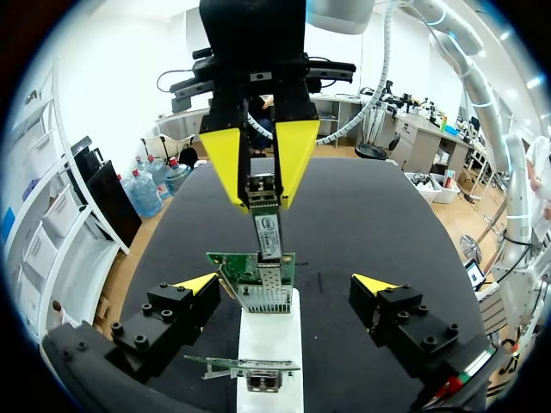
What distance is point (179,95) from the camera at?
Options: 0.054 meters | 0.114 meters
0.114 meters
What distance is point (232,279) from the camera at?
Options: 0.088 meters | 0.144 meters | 0.237 meters | 0.391 meters
0.144 meters
What distance is point (322,356) from the camera at?
Options: 0.099 meters | 0.172 meters | 0.300 meters
0.172 meters
What distance is point (358,131) from the camera at?
Options: 8.019 meters | 4.312 meters | 2.319 meters | 14.912 meters
2.319 meters
What distance is point (199,257) from the camera at?
Options: 0.521 meters | 0.290 meters
0.290 meters
